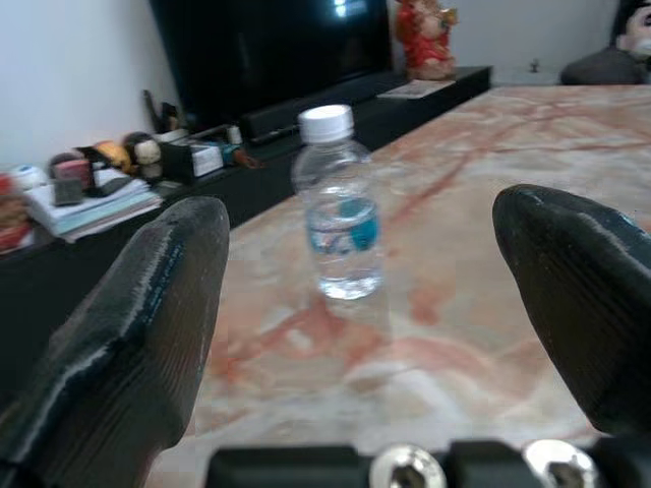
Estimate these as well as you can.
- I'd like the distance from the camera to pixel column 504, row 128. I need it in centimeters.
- 57.8 cm
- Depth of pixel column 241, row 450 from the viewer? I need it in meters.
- 0.049 m
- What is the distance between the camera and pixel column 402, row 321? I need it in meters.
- 0.277 m
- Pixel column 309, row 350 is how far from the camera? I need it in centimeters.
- 26.9 cm
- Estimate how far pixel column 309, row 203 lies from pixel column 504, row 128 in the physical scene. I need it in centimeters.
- 42.2 cm
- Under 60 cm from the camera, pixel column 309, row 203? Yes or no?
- yes
